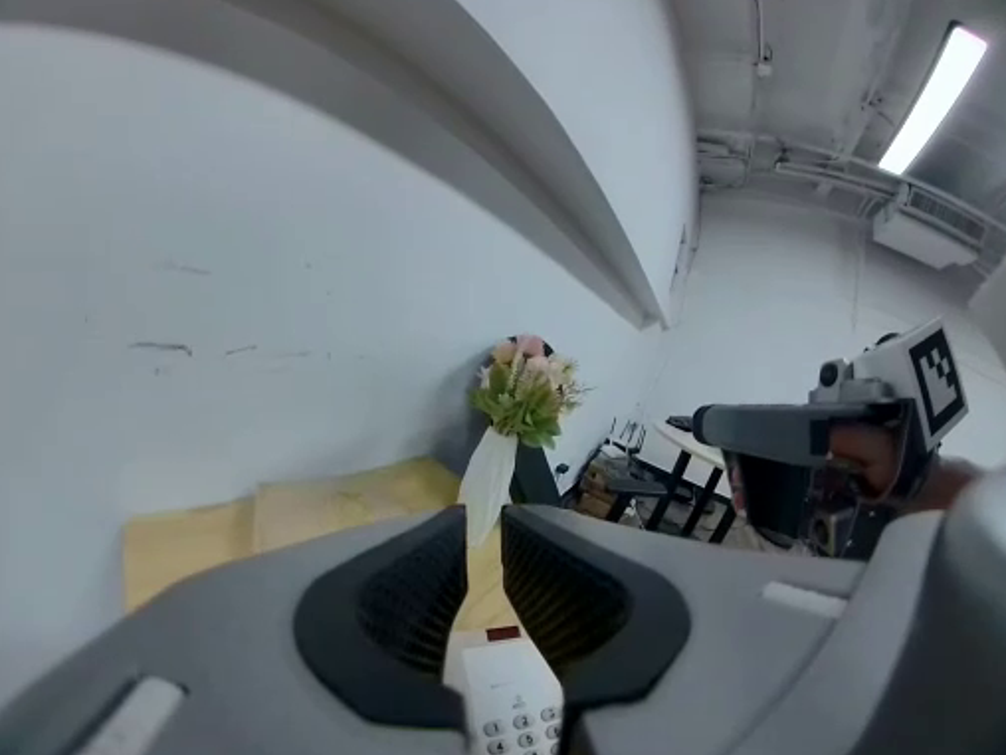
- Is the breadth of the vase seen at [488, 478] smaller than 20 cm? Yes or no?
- yes
